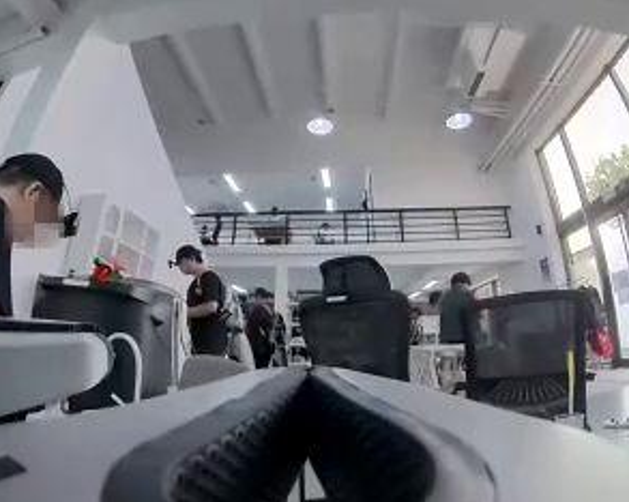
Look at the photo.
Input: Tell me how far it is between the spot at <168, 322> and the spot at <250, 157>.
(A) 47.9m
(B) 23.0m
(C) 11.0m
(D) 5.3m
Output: (D) 5.3m
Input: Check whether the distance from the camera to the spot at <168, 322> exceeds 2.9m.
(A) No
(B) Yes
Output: (A) No
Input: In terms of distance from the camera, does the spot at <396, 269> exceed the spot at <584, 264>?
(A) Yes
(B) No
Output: (A) Yes
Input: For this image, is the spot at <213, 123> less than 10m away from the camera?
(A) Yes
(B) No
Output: (A) Yes
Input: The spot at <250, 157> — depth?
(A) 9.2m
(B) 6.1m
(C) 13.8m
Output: (B) 6.1m
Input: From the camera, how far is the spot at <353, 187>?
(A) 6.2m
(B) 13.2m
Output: (A) 6.2m
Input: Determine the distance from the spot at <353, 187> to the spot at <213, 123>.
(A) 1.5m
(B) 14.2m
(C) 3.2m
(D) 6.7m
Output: (C) 3.2m
